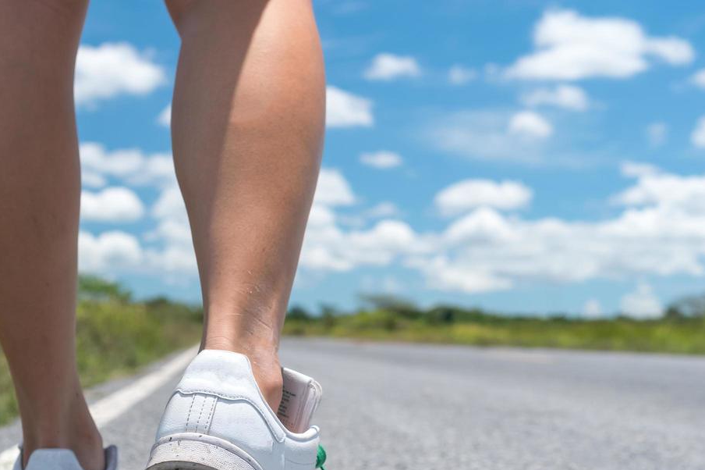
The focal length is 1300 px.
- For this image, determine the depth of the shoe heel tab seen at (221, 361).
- 75.4 cm
